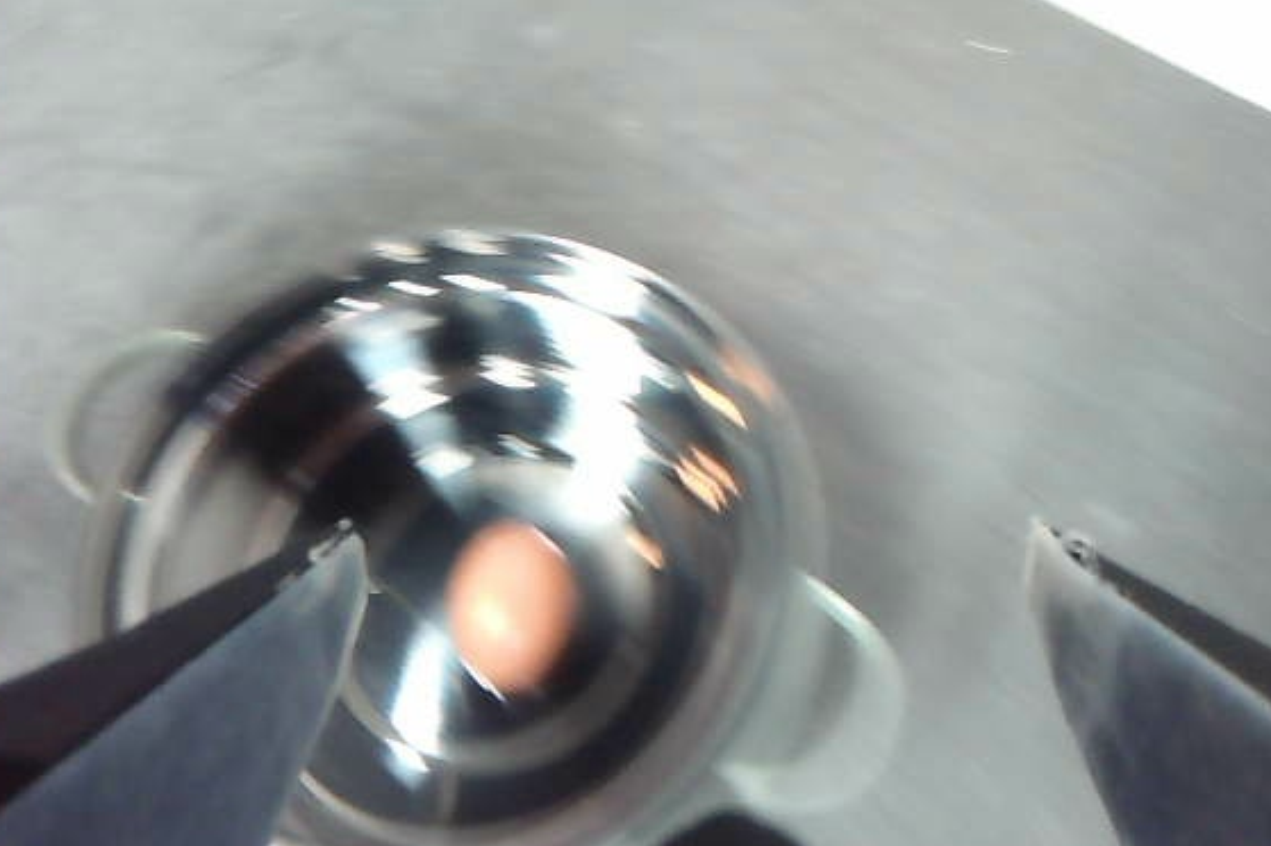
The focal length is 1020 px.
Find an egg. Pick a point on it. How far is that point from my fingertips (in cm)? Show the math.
Where the fingertips would meet: pixel (715, 551), depth ≈ 13.4 cm
Egg: pixel (512, 583), depth ≈ 43.9 cm
Forward = object depth − fingertip depth = 43.9 − 13.4 = 30.5 cm
Right of the fingertips ≈ -8.7 cm
Down from the fingertips ≈ 7.3 cm
Total distance = √(forward² + right² + down²) = √(30.5² + (-8.7)² + 7.3²) = 32.5 cm
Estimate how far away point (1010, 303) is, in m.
0.530
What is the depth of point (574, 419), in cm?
42.0
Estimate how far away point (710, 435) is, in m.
0.372
